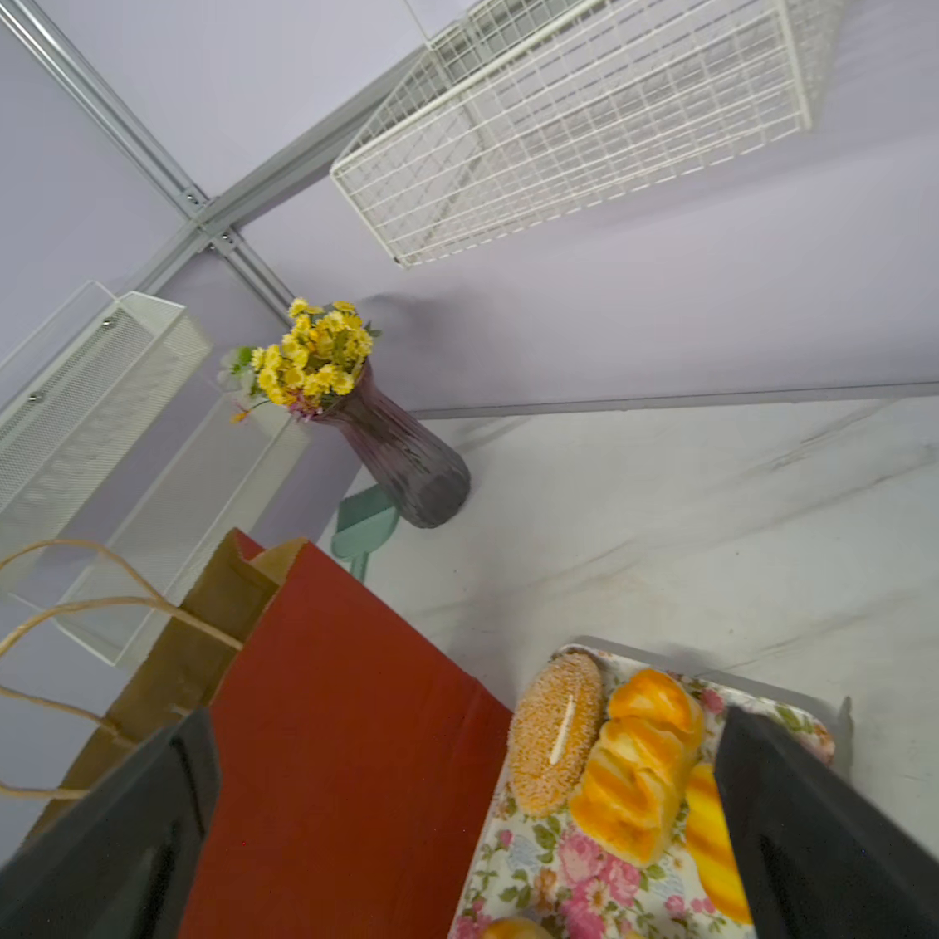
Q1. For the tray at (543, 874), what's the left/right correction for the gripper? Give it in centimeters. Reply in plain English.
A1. The left/right displacement of the tray at (543, 874) relative to the tool tip is 5.9 centimeters right.

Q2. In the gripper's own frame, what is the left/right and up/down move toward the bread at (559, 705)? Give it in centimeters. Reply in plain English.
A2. In the gripper's frame, pointing the fingers straight at the bread at (559, 705) calls for a shift of 7.4 centimeters right and 27.4 centimeters down.

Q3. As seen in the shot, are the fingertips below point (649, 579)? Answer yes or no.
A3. Yes.

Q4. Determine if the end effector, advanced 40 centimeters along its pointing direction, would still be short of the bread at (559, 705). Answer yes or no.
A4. no

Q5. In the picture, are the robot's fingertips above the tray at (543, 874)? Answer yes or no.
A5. Yes.

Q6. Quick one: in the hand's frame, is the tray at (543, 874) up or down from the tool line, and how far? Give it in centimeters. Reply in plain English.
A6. In the end effector's frame, the vertical correction needed to align with the tray at (543, 874) is 36.0 centimeters down.

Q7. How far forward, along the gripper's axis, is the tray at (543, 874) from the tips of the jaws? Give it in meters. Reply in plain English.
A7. Only counting the approach direction, the tray at (543, 874) is forward of the fingertip plane by 0.166 meters.

